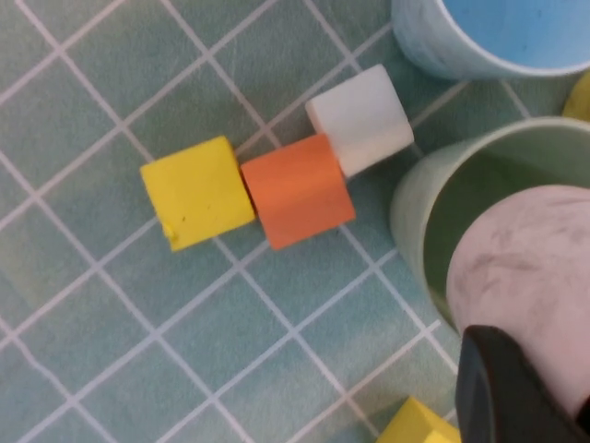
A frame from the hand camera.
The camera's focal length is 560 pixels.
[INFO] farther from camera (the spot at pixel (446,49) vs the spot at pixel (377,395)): The spot at pixel (377,395)
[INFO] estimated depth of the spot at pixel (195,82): 10.0 in
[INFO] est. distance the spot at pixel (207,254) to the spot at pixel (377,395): 4.1 in
